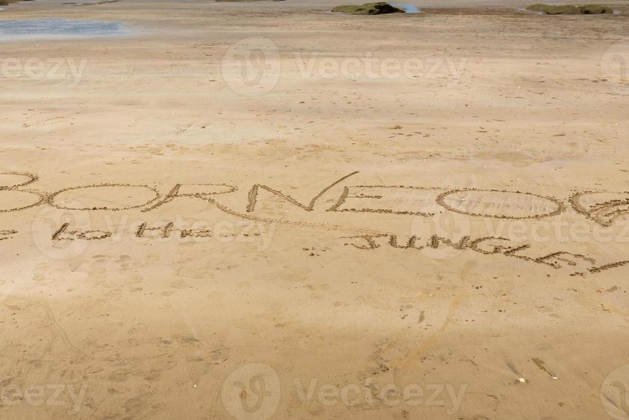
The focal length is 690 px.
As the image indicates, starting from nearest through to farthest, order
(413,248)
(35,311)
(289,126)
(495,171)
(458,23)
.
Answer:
(35,311) < (413,248) < (495,171) < (289,126) < (458,23)

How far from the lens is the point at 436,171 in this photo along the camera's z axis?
6004mm

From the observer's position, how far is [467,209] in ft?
17.1

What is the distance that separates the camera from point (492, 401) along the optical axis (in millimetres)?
3105

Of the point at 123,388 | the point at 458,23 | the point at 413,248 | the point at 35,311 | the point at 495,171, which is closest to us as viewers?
the point at 123,388

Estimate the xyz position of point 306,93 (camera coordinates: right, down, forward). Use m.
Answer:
(-0.11, -1.49, 9.01)

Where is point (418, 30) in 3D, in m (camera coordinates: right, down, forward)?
(2.57, -4.41, 17.42)

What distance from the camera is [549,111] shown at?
8.15m

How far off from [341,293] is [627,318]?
1568 millimetres

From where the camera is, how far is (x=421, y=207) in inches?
206

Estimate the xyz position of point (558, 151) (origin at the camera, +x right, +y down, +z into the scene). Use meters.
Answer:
(2.30, -0.55, 6.61)

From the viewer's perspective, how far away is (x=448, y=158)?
637 cm

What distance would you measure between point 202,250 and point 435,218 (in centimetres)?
171

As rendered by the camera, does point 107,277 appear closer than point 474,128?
Yes

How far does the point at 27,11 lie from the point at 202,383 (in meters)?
24.9

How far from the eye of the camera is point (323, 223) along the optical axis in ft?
16.3

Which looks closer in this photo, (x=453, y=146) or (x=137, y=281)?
(x=137, y=281)

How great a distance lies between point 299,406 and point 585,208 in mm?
3166

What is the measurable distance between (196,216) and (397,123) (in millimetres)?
3182

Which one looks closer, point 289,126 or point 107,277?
point 107,277

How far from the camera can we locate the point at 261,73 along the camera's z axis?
10.5 meters

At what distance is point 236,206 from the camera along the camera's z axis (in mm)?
5246

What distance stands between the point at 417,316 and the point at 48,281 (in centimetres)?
219
